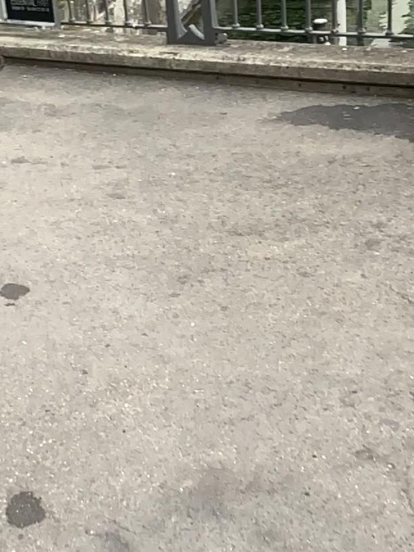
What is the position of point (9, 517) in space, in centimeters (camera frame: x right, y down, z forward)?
(-41, 50, 215)

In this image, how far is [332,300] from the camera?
9.63 ft

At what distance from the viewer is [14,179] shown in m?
4.00

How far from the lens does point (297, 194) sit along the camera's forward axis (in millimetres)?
3661

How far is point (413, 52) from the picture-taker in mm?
4856

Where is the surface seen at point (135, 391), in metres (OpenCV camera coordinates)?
(-0.17, 0.28, 2.57)

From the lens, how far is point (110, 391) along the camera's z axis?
2577mm

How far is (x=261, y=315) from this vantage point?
2882mm

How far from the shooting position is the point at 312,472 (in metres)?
2.23

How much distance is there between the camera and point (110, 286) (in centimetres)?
311

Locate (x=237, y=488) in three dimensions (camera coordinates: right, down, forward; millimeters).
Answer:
(63, 437, 2201)

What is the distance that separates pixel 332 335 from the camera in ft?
9.05
